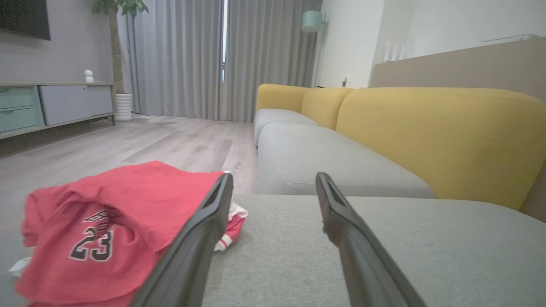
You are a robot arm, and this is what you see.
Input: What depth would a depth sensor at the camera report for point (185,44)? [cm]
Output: 318 cm
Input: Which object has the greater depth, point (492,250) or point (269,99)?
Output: point (269,99)
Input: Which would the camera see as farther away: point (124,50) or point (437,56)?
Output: point (124,50)
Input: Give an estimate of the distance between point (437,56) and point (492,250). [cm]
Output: 123 cm
